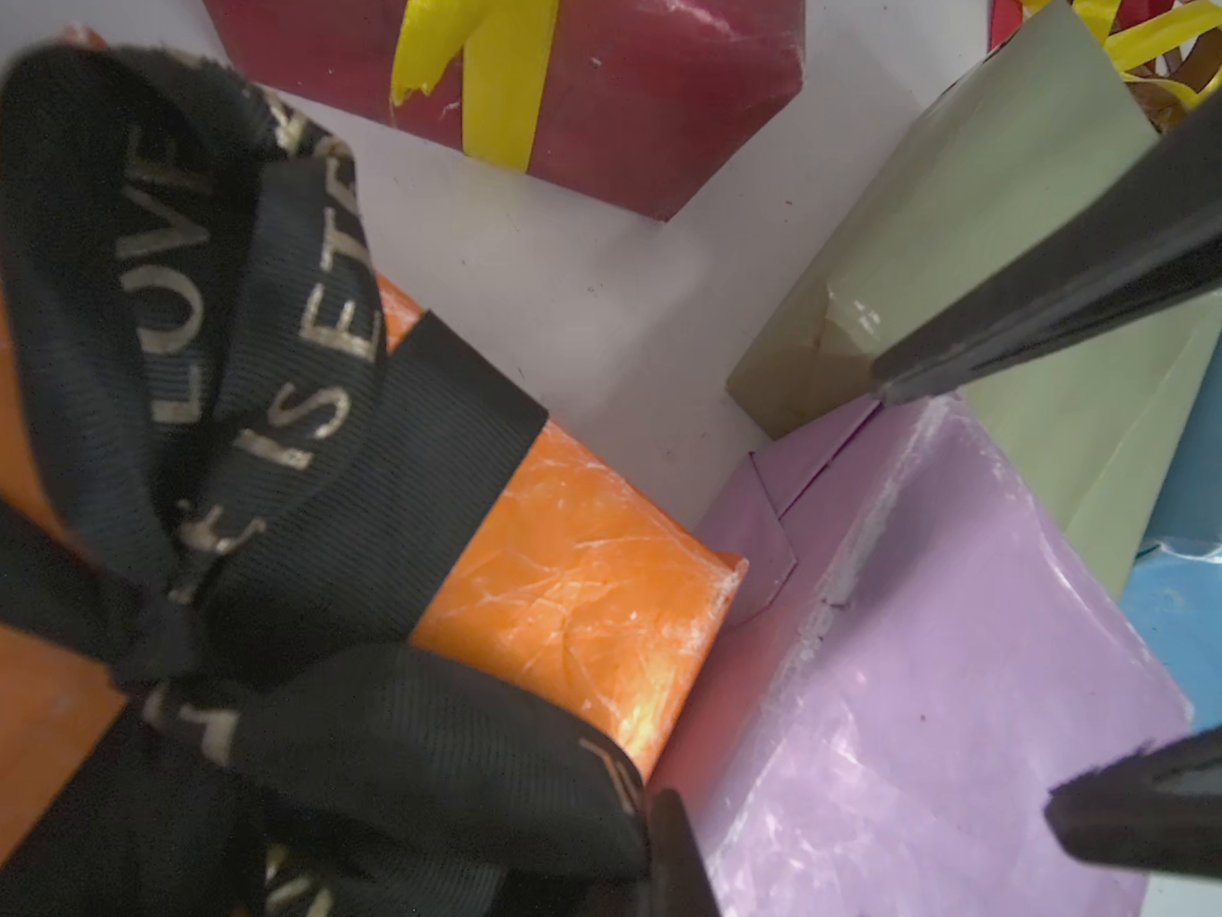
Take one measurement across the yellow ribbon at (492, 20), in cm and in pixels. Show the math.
Actual span ≈ 3.3 cm
Endpoints: (406, 4), (553, 32)
Apparent span = √((553 − 406)² + (32 − 4)²) = 150 px
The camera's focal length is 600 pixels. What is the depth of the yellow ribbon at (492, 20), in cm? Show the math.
Distance = focal length × actual span / apparent span = 600 × 3.3 / 150 = 13.2 cm
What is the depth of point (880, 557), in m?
0.139
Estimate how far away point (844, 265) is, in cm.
17.5
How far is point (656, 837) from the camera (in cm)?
8.1
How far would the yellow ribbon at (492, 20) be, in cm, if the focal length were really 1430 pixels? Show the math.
Distance = focal length × actual span / apparent span = 1430 × 3.3 / 150 = 31.5 cm
